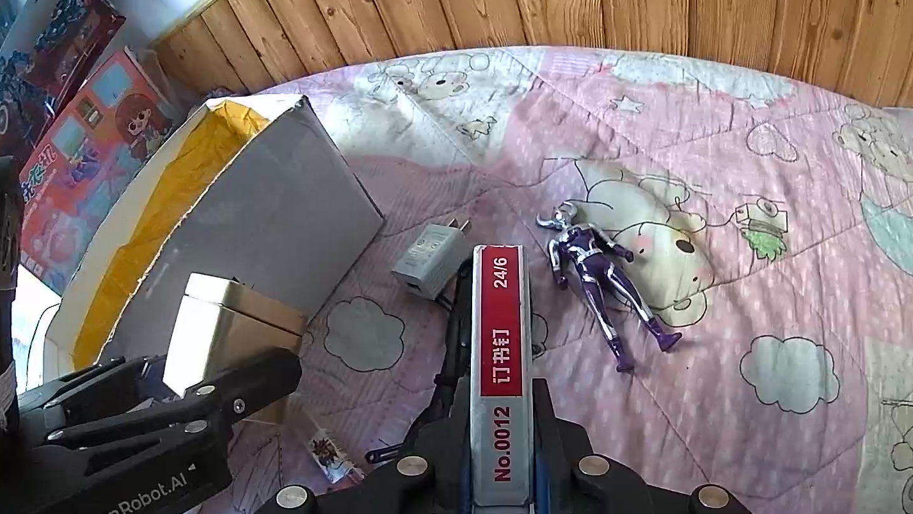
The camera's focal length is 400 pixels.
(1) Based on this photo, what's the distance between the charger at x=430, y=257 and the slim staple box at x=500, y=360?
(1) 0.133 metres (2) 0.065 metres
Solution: 1
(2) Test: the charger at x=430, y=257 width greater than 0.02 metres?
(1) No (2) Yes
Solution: 2
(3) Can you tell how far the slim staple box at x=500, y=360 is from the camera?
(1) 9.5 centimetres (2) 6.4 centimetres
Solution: 1
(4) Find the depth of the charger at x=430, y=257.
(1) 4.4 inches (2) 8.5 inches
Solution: 2
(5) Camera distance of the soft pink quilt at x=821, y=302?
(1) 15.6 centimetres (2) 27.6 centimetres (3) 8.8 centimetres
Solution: 1
